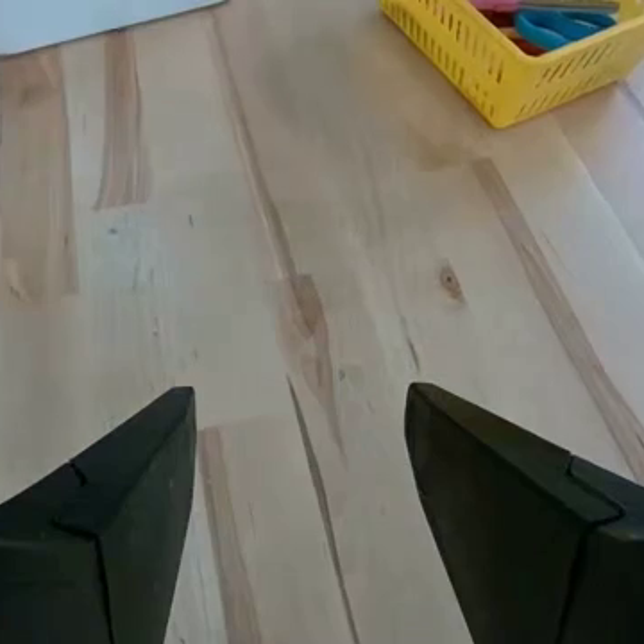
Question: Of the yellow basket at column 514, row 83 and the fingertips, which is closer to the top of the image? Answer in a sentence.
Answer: The yellow basket at column 514, row 83 is closer to the top edge than the fingertips.

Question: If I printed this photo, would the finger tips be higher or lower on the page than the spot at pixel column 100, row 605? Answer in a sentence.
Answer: The finger tips are higher in the photo.

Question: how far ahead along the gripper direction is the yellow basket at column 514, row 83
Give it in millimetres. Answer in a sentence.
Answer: The approach depth from the fingertips to the yellow basket at column 514, row 83 is about 212 millimetres.

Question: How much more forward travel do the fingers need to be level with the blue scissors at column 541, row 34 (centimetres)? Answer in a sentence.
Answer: Along the gripper's pointing direction, the blue scissors at column 541, row 34 lies ahead of the fingertips by 26.7 centimetres.

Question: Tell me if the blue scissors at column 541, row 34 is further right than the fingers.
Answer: Yes

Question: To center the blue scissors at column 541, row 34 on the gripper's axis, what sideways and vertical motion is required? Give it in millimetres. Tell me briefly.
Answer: It's 149 millimetres right and 91 millimetres up.

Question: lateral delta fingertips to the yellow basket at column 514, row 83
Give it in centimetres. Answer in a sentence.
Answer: Centering the tool tip on the yellow basket at column 514, row 83 calls for a sideways translation of 11.5 centimetres right.

